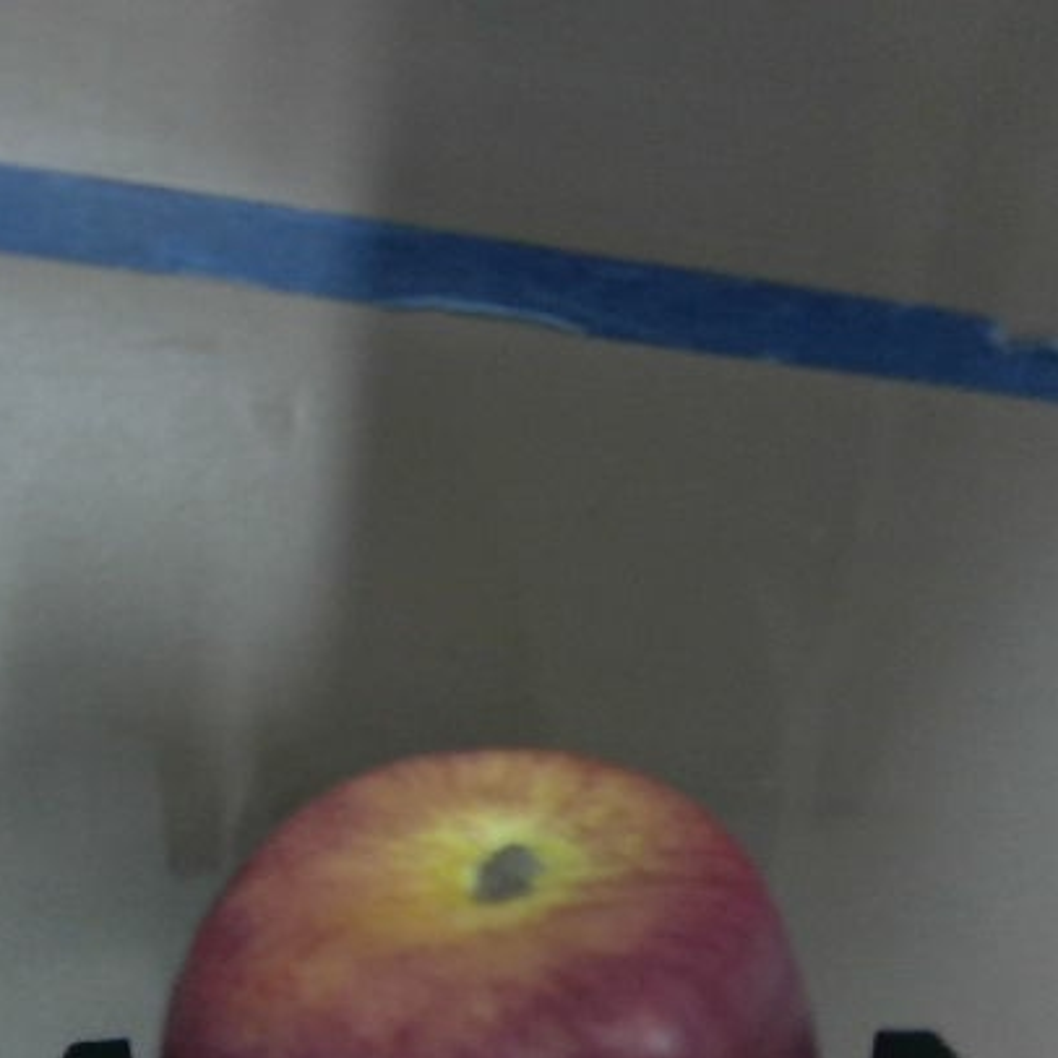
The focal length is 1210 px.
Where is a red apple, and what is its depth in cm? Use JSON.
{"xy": [488, 1009], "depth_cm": 14.1}
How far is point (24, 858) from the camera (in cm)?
17.1
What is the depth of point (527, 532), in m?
0.167
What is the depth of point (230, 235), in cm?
15.0
